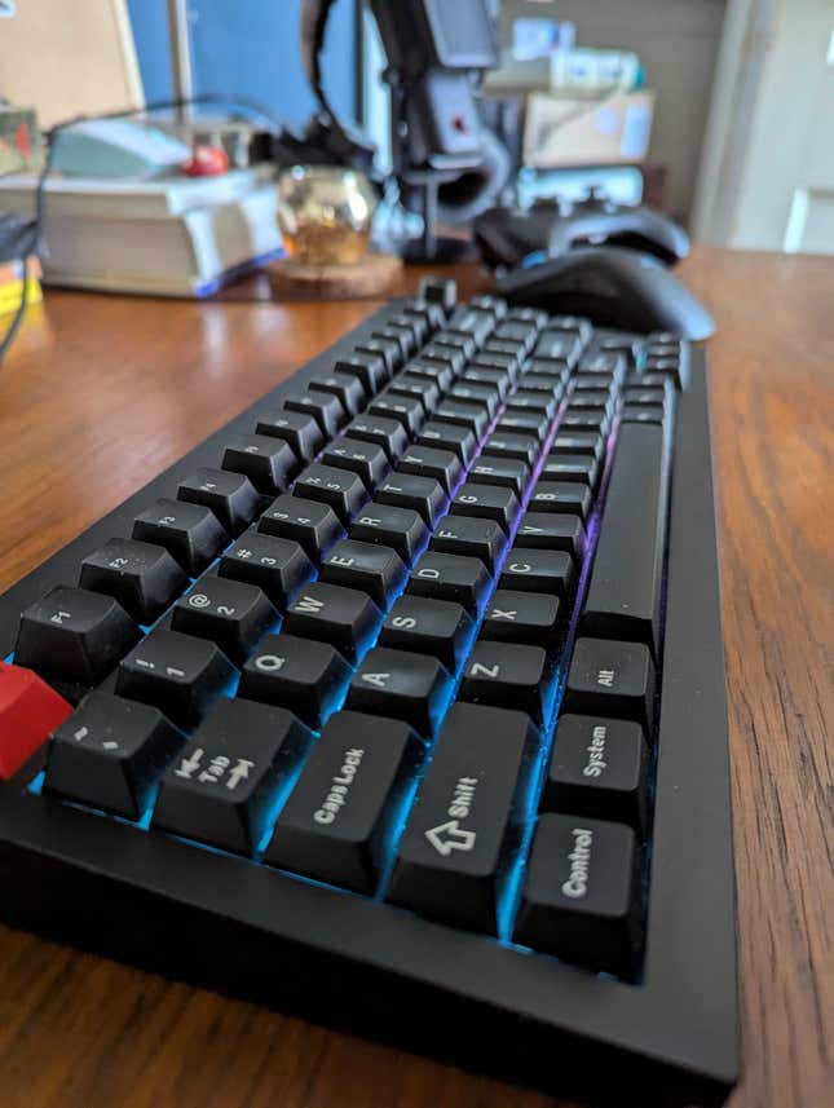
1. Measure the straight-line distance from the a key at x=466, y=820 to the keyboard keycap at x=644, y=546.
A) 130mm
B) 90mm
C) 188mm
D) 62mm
B) 90mm
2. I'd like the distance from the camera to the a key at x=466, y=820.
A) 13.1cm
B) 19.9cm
B) 19.9cm
